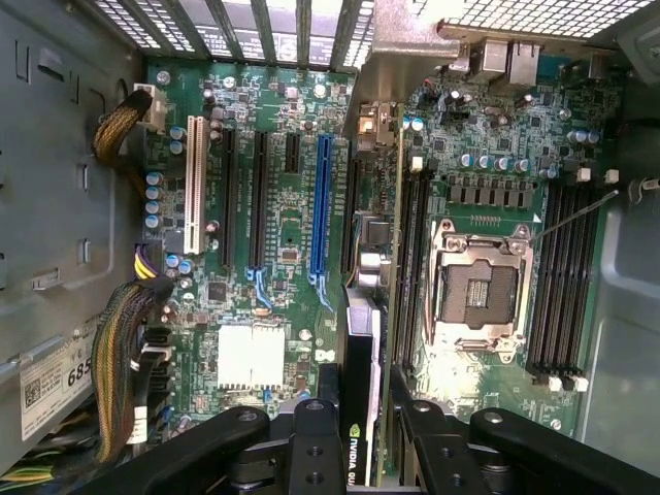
Comparing the surface at (628, 21) with the surface at (189, 326), the object at greater depth is the surface at (189, 326).
The estimated depth of the surface at (206, 93) from the camera is 25.7 centimeters.
The distance of the surface at (189, 326) from the surface at (571, 78) is about 30.8 centimeters.
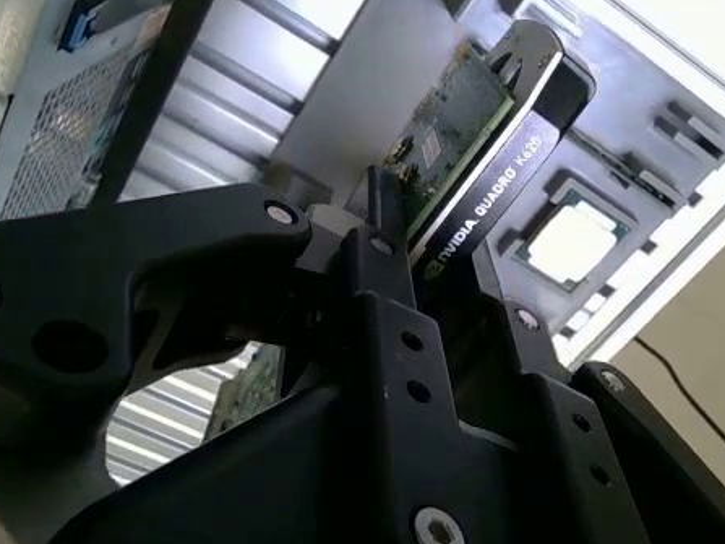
Comparing the surface at (310, 163) with the surface at (302, 444), the object at greater depth is the surface at (310, 163).
The estimated depth of the surface at (38, 38) from the camera is 17.5 centimeters.
The distance of the surface at (302, 444) from the surface at (174, 244) is about 3.3 centimeters.
